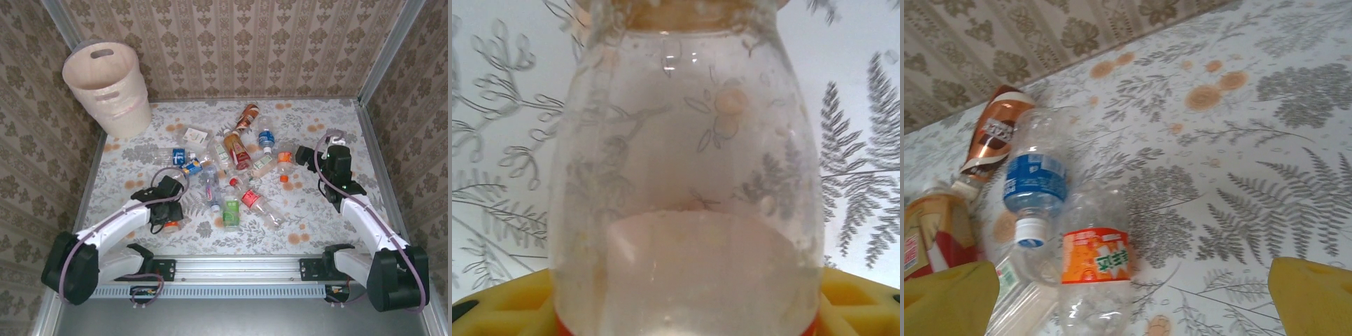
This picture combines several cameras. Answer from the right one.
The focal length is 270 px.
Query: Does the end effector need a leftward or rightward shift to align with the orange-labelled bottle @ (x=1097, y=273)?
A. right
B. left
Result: B
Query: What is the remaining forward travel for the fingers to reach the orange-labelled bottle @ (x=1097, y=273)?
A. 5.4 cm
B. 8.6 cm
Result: B
